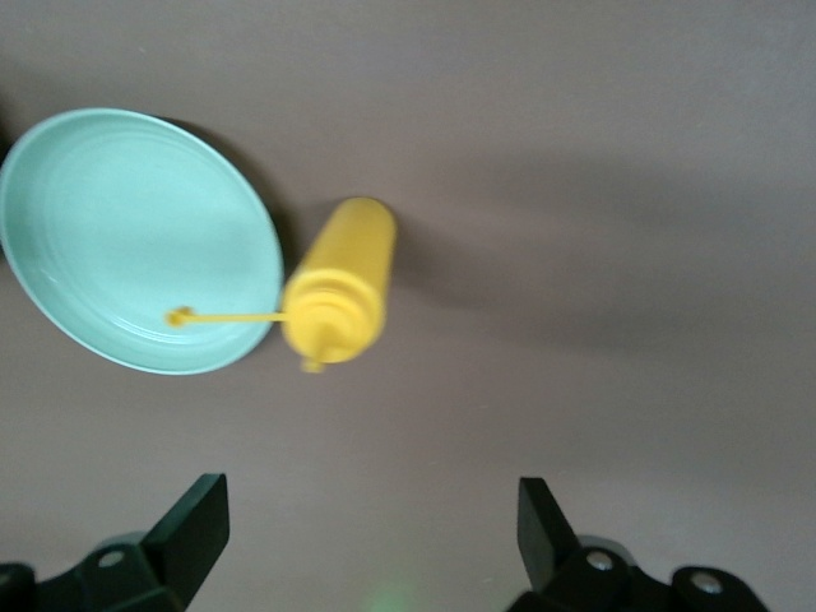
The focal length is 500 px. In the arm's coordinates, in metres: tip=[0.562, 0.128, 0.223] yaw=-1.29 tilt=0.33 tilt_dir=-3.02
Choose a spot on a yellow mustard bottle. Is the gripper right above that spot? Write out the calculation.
Yellow mustard bottle: at (337, 281)
Where the gripper would land: (408, 260)
Gap right in the picture ≈ -0.026 m
Gap up in the picture ≈ 0.039 m (as if seen from straight overhead; perspective puts the point's pixel below the landing spot)
Picture right, in the arm's axes = (cos(yaw), sin(yaw)) = (cos(-1.29), sin(-1.29)) = (0.277, -0.961)
Picture up, in the arm's axes = (-sin(yaw), cos(yaw)) = (0.961, 0.277)
Move = gap right · picture right + gap up · picture up = -0.026 · (0.277, -0.961) + 0.039 · (0.961, 0.277) = (0.030, 0.036) m
Goal = tip + move = (0.562, 0.128) + (0.030, 0.036) = (0.592, 0.164) m
Distance to move = √(0.030² + 0.036²) = 0.047 m
Lined up (within 0.02 m)? 0.047 ≥ 0.02, so no
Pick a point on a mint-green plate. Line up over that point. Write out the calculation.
Mint-green plate: at (134, 236)
Where the gripper would land: (408, 260)
Gap right in the picture ≈ -0.205 m
Gap up in the picture ≈ 0.019 m
Picture right, in the arm's axes = (cos(yaw), sin(yaw)) = (cos(-1.29), sin(-1.29)) = (0.277, -0.961)
Picture up, in the arm's axes = (-sin(yaw), cos(yaw)) = (0.961, 0.277)
Move = gap right · picture right + gap up · picture up = -0.205 · (0.277, -0.961) + 0.019 · (0.961, 0.277) = (-0.039, 0.202) m
Goal = tip + move = (0.562, 0.128) + (-0.039, 0.202) = (0.523, 0.330) m
Distance to move = √((-0.039)² + 0.202²) = 0.206 m
Lined up already (within 0.02 m)? 0.206 ≥ 0.02, so no
